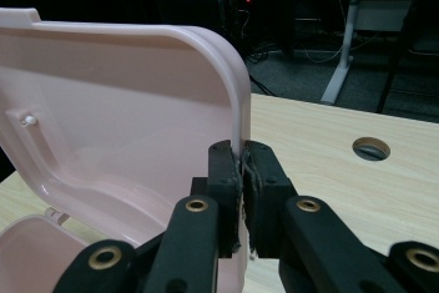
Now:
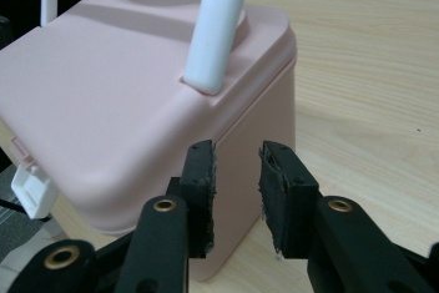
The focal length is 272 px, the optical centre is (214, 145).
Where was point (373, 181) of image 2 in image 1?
out of view
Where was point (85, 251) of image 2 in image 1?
on the gripper
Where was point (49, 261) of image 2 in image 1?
on the gripper
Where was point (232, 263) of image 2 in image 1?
out of view
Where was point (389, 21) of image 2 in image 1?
[304, 169]
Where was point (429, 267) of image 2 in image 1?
on the gripper
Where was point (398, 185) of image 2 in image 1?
out of view
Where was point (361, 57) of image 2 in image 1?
hidden
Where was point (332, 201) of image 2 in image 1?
on the gripper
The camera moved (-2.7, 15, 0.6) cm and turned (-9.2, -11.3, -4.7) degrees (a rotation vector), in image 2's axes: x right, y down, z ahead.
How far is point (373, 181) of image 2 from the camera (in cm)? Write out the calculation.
Match in image 1: out of view, so can't triangulate
Depth by eye ≈ 23.0 cm
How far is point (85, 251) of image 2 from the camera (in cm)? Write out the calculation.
Match in image 1: it moves with the camera, so can't triangulate
Depth by eye ≈ 5.8 cm
